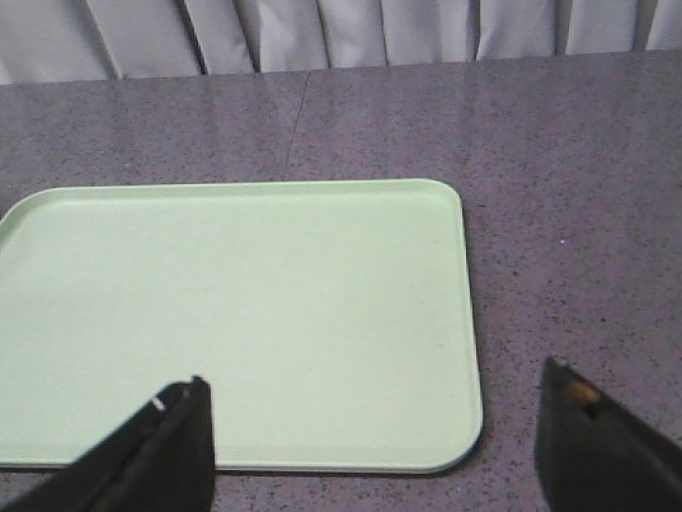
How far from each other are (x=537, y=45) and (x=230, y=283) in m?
0.48

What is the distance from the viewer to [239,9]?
71.6cm

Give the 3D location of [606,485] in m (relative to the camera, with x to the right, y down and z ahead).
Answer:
(0.037, 0.032, 0.086)

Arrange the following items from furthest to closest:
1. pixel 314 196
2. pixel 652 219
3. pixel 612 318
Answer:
pixel 314 196 > pixel 652 219 > pixel 612 318

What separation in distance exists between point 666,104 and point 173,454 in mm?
631

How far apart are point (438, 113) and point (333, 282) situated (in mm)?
266

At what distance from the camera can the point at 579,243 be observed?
1.498 ft

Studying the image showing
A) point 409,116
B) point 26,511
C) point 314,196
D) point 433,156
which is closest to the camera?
point 26,511

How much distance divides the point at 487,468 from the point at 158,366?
0.676 feet

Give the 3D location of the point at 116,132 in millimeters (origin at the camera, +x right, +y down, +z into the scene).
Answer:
(-228, -125, 646)

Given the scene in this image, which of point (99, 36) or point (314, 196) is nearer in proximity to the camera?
point (314, 196)

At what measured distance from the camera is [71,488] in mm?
79

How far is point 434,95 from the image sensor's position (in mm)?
654

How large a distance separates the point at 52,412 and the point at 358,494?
18.8 cm

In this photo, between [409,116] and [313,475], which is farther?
[409,116]

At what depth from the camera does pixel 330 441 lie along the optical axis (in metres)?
0.34

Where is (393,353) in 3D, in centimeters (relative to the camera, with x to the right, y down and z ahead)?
(3.2, 6.1, 38.8)

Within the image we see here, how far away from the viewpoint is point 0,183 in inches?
23.02

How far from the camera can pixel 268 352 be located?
15.61 inches

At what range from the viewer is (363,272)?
0.45 meters

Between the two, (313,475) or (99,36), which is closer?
(313,475)

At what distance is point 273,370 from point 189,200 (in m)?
0.21

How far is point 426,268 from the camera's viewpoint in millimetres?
445
